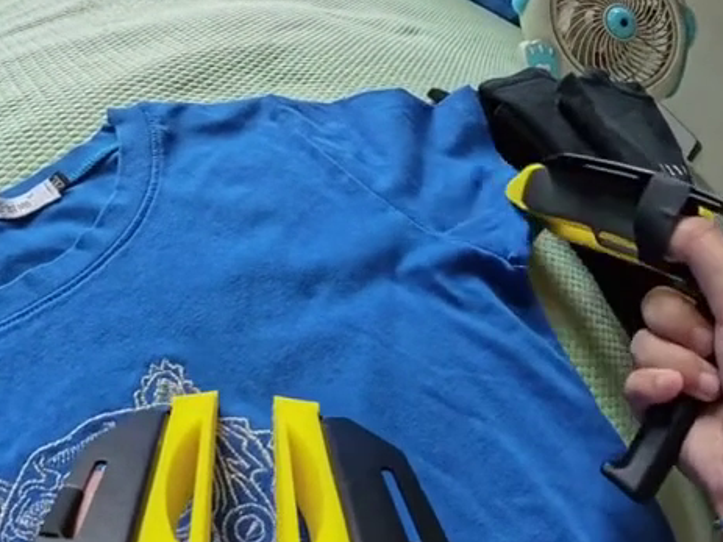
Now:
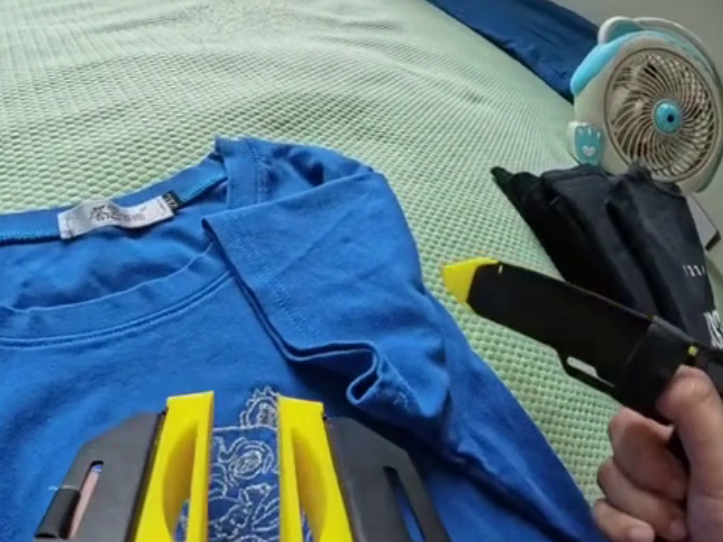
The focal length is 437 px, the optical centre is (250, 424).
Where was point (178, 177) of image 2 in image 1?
[68, 157]
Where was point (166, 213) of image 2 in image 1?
[53, 195]
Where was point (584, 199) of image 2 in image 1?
[532, 102]
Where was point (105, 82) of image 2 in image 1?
[1, 82]
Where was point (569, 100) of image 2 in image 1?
[516, 23]
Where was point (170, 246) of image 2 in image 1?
[57, 227]
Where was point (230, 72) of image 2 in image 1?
[132, 46]
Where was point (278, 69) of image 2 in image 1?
[184, 33]
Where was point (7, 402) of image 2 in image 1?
out of view
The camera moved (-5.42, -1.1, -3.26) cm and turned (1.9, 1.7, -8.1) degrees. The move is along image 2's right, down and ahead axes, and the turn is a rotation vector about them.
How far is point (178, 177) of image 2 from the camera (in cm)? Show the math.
In image 1: (68, 157)
Lens distortion: too large to triangulate
Estimated depth ≈ 28.9 cm
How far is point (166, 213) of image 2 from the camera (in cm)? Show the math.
In image 1: (53, 195)
Lens distortion: too large to triangulate
Estimated depth ≈ 27.4 cm
